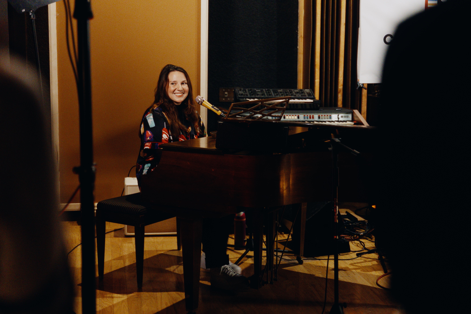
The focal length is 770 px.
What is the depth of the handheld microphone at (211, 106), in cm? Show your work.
Edge pixels: (196, 97), (224, 117)
Actual size across the view: about 20.4 cm
Size in pixels = sqrt((224 - 196)^2 + (117 - 97)^2) = 34 px
Distance from the camera = focal length * actual size / size in pixels = 770 * 20.4 / 34 = 462.0 cm
